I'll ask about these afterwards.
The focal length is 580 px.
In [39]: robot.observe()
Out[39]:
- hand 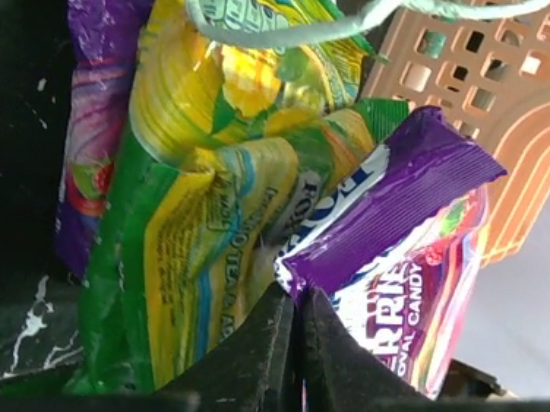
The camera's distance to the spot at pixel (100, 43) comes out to 16.6 cm.
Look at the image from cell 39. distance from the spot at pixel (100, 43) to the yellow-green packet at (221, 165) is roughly 5.0 cm
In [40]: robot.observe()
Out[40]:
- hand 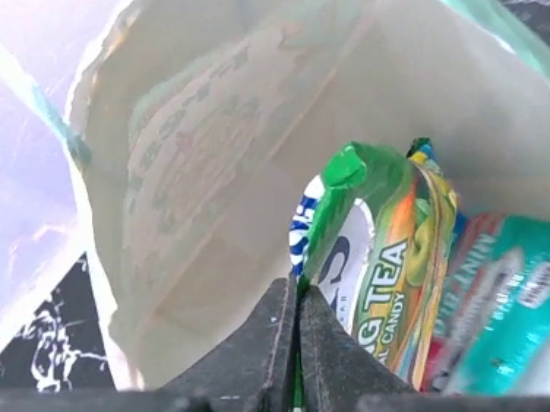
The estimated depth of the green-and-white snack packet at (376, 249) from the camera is 16.3 cm.
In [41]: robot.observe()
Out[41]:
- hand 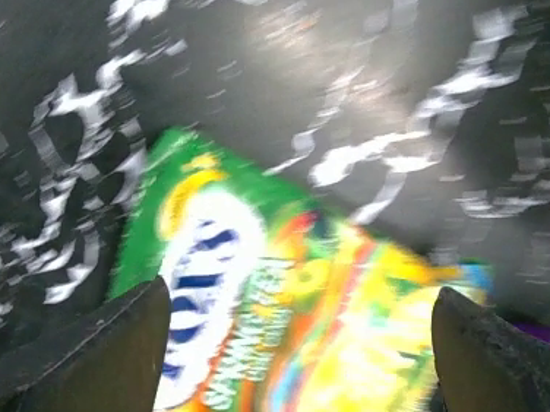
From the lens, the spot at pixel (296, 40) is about 24.4 cm away.
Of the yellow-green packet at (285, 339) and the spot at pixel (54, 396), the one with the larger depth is the yellow-green packet at (285, 339).
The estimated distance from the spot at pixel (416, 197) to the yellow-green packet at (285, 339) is 9.0 cm.
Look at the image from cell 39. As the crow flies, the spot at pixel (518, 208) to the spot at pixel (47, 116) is 44.7 cm.
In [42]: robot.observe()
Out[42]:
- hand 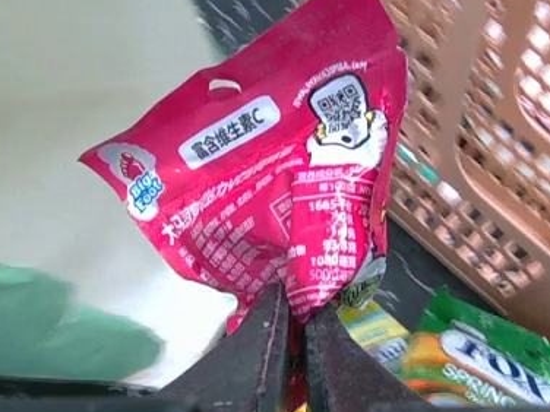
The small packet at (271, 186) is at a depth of 13.6 cm.
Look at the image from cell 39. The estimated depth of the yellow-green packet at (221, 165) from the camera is 15.9 cm.
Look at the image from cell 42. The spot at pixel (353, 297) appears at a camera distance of 13.1 cm.
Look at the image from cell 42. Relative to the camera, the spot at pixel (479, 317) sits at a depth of 36.1 cm.
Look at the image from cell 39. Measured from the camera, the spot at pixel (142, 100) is 16.5 cm away.
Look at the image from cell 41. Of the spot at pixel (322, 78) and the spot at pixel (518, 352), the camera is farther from the spot at pixel (322, 78).
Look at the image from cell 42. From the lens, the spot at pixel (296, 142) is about 13.5 cm away.
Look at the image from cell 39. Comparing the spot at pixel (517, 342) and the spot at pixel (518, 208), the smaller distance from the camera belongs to the spot at pixel (518, 208).
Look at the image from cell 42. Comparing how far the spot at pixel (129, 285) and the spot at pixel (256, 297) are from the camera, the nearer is the spot at pixel (256, 297).
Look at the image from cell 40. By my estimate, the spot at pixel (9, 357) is 56.4 cm from the camera.
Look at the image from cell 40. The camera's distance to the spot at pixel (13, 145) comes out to 51.8 cm.
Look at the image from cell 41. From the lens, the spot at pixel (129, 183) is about 24.8 cm away.
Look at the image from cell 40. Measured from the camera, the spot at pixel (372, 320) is 16.4 cm away.
